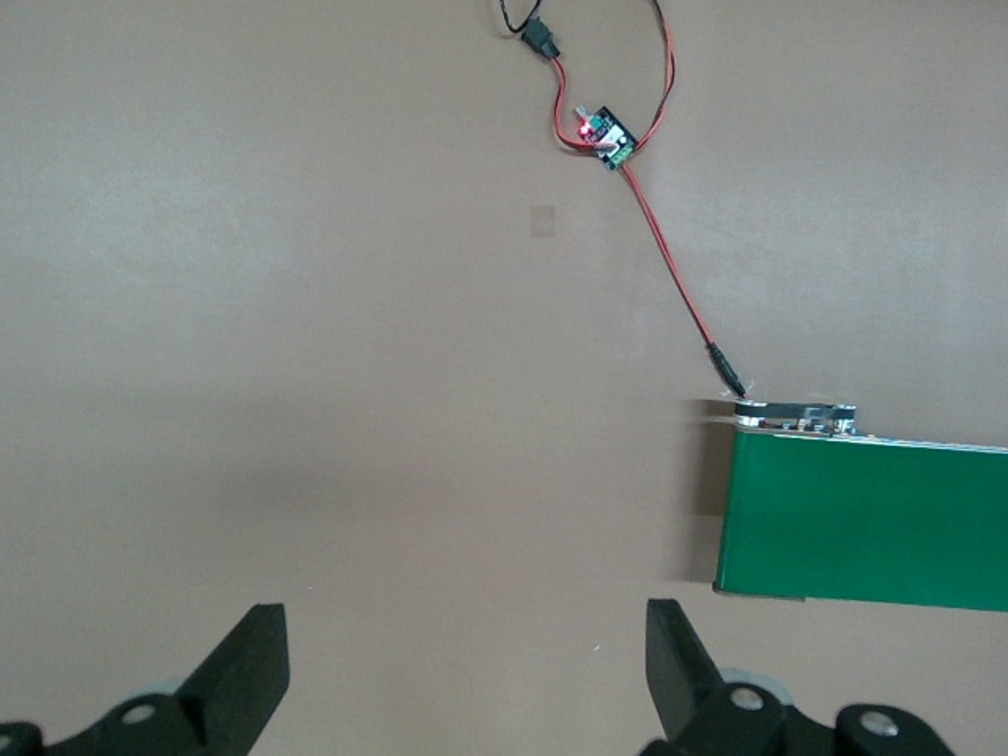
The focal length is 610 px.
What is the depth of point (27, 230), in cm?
58.1
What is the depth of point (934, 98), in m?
0.564
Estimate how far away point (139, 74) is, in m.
0.564
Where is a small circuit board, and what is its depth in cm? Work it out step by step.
Position in the image: (600, 126)
Opposite edges: (579, 105), (626, 159)
Size in the image = √((626 - 579)² + (159 - 105)²) = 72 px
Physical size ≈ 6.6 cm
Depth = focal length · physical size / size in the image = 610 · 6.6 / 72 = 55.9 cm
